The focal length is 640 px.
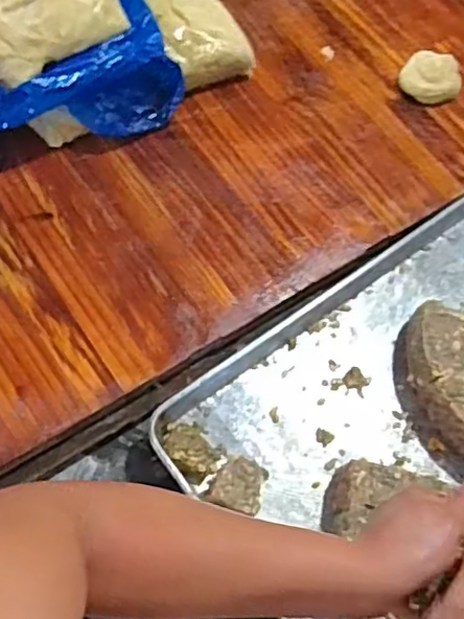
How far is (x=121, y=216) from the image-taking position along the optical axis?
76.6cm

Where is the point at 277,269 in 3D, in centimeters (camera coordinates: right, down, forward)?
(5.1, -4.5, 76.2)

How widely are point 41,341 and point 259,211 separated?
12.10 inches

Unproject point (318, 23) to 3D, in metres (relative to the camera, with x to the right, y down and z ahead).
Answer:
(0.116, -0.395, 0.944)

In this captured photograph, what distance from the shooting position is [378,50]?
931 mm

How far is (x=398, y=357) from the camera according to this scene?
0.782 m

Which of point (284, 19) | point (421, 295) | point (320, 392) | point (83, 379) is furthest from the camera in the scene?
point (284, 19)

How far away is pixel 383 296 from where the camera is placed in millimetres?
804

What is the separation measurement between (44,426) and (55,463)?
4.7 cm

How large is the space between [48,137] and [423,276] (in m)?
0.498

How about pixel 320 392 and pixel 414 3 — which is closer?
pixel 320 392

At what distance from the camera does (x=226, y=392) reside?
724 millimetres

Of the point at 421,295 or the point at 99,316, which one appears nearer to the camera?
the point at 99,316

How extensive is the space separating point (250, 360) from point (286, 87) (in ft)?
1.272

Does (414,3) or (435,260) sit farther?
(414,3)

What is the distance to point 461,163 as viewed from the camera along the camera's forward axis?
862mm

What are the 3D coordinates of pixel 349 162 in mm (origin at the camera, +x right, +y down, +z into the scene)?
(145, -182, 844)

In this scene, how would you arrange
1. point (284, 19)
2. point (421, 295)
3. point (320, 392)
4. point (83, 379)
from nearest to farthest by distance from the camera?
point (83, 379) < point (320, 392) < point (421, 295) < point (284, 19)

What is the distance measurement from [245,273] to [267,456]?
21.3 centimetres

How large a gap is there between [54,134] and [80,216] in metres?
0.119

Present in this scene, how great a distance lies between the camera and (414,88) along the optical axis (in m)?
0.902

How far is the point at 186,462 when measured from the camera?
0.651 meters

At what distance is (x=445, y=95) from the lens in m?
0.902
